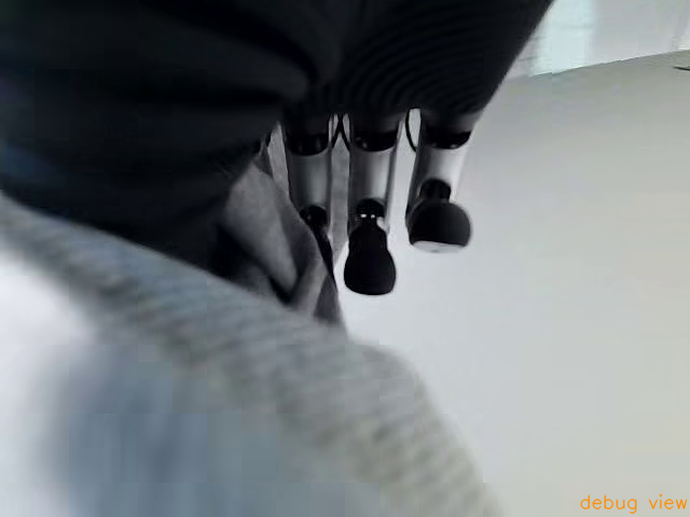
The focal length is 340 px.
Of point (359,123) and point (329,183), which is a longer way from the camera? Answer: point (329,183)
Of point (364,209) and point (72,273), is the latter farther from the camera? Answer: No
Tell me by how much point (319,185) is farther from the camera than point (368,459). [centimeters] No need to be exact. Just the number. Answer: 6
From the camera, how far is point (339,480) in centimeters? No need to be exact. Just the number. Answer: 6
